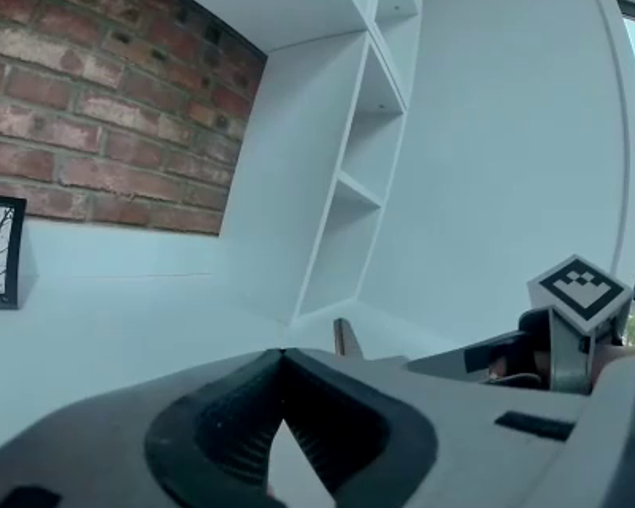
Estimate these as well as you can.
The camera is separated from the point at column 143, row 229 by 39.9cm.
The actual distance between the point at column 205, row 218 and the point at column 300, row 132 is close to 30.5cm.
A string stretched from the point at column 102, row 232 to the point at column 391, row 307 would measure 62.7cm.
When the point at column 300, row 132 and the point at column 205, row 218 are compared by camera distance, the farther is the point at column 205, row 218.
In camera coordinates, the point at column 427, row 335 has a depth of 52.7cm.
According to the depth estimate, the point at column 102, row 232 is 28.0cm from the camera.
